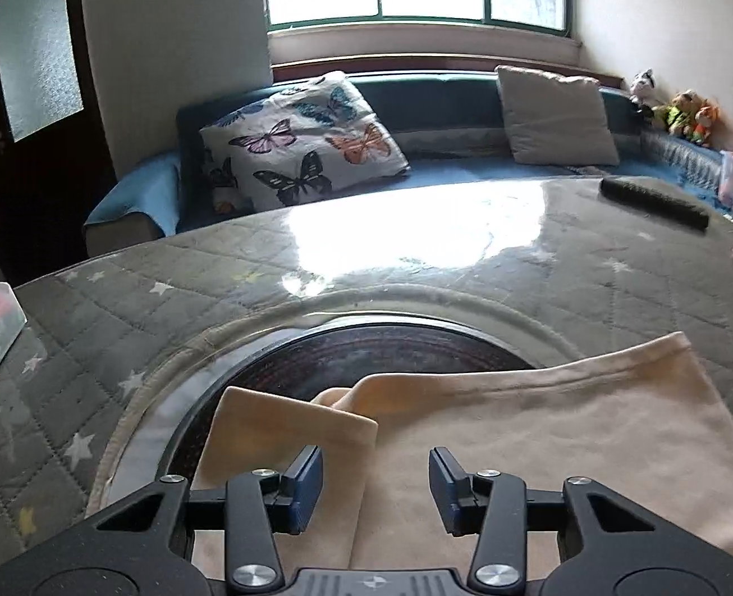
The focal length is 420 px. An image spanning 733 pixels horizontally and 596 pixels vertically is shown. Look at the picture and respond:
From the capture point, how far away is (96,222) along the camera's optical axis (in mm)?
943

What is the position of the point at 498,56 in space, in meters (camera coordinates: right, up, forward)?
(0.819, 1.581, 2.257)

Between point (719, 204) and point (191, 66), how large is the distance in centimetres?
231.2

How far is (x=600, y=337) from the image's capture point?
0.25 m

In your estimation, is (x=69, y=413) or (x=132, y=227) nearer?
(x=69, y=413)

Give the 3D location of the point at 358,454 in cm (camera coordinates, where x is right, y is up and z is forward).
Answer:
(-0.4, -6.8, 17.3)

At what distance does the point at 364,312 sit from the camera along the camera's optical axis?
0.945ft

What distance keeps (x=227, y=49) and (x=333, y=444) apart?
1818 mm

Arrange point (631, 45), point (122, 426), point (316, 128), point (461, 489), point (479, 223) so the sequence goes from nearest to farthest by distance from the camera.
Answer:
point (461, 489) < point (122, 426) < point (479, 223) < point (316, 128) < point (631, 45)

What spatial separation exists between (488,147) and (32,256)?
2.38m

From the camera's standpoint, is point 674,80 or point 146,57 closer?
point 146,57

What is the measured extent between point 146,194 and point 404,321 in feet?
3.54

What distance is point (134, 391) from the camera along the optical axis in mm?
234

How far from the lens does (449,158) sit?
5.564 feet

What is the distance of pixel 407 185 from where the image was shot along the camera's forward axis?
1.42 meters

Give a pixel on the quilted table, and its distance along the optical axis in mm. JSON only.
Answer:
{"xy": [94, 309], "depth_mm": 323}

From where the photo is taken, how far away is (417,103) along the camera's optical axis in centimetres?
163.2

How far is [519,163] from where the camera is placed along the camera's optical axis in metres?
1.67
